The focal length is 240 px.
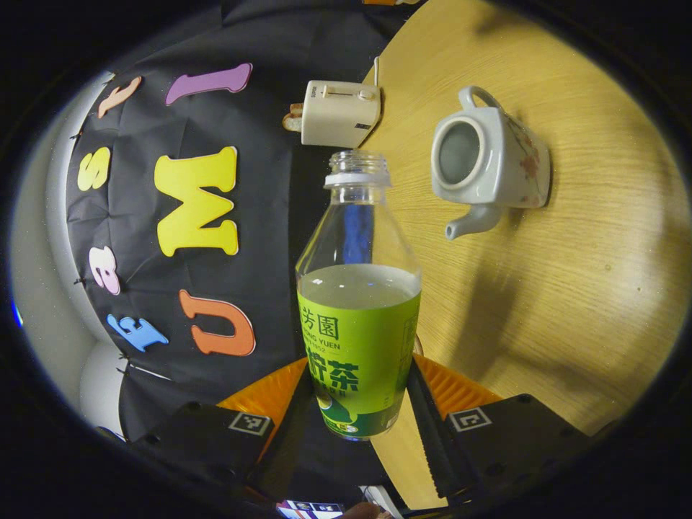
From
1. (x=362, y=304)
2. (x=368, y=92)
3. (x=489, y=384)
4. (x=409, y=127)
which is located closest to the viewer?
(x=362, y=304)

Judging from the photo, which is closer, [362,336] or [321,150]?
[362,336]

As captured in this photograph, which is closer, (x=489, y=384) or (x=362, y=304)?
(x=362, y=304)

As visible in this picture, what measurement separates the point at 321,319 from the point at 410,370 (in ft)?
0.23

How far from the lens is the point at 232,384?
28.90 inches

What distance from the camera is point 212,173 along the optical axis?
53.8 centimetres

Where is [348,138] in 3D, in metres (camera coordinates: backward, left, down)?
(-0.435, -0.002, -0.296)

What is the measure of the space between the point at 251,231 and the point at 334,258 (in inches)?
22.81

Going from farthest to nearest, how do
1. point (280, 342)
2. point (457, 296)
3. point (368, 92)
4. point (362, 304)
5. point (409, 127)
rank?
point (280, 342) > point (368, 92) > point (409, 127) > point (457, 296) > point (362, 304)

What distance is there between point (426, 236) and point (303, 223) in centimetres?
43.3

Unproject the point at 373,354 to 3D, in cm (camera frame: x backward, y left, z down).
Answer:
(-9.2, -1.2, 4.7)

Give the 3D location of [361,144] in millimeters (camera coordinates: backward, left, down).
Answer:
(-517, -36, -332)

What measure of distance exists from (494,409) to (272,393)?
0.10 m

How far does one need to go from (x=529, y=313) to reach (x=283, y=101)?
784 millimetres

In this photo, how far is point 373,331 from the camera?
0.09 meters

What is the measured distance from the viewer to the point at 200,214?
56.5 centimetres

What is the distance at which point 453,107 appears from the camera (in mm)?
177

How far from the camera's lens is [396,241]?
0.10 meters

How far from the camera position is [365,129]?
0.39m

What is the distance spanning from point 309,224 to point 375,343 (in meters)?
0.57

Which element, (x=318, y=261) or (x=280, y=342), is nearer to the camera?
(x=318, y=261)

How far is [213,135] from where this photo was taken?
515 mm

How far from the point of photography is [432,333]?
0.22 m
